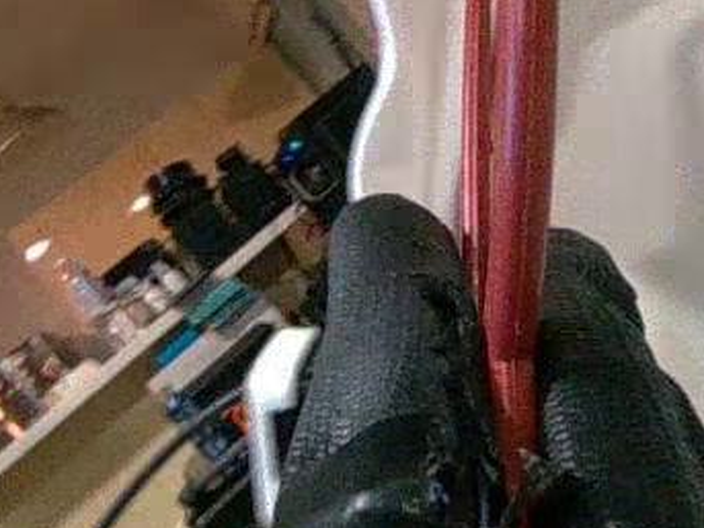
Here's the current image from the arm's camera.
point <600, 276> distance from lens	8 centimetres
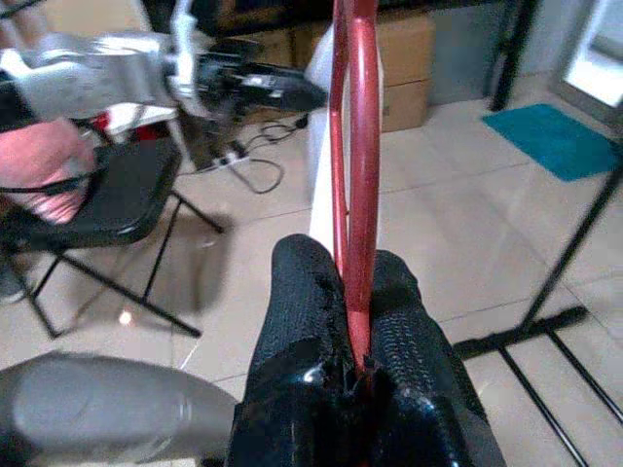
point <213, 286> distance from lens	114 centimetres
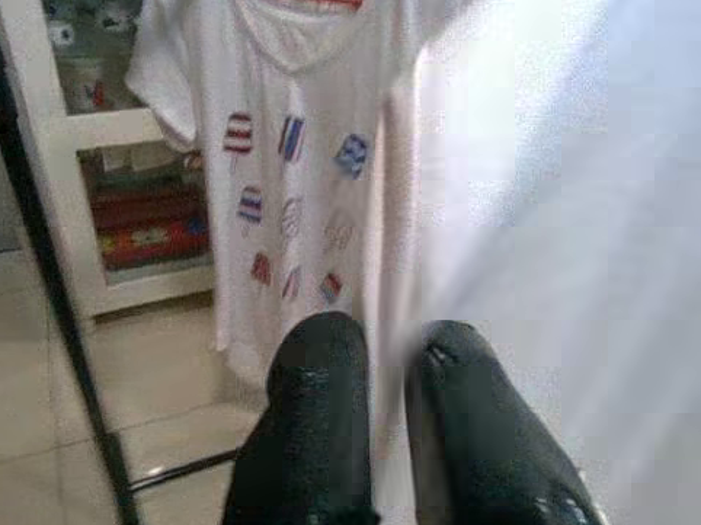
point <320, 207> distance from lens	70 centimetres
